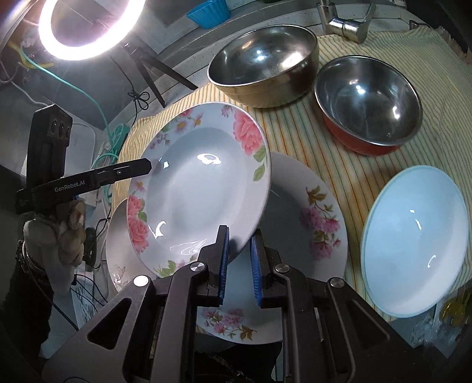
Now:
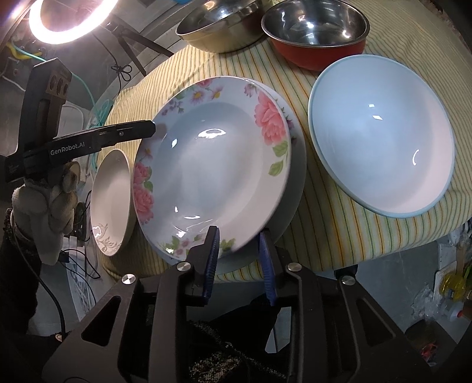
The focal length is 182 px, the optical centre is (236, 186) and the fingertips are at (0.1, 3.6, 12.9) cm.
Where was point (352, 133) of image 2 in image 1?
[387, 227]
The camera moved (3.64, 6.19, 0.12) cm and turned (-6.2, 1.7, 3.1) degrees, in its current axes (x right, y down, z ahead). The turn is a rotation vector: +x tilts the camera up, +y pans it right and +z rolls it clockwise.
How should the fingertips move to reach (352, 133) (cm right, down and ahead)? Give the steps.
In image 1: (387, 227)
Lens distortion: too large to triangulate
Depth ≈ 12.0 cm
Right of the camera ≈ 9.4 cm
Down from the camera ≈ -4.3 cm
Offset = (right, down, depth) − fingertips = (9.4, -4.3, 12.0) − (0.1, 3.6, 12.9) = (9.3, -7.9, -0.9) cm
Would the fingertips close on that exact spot? no
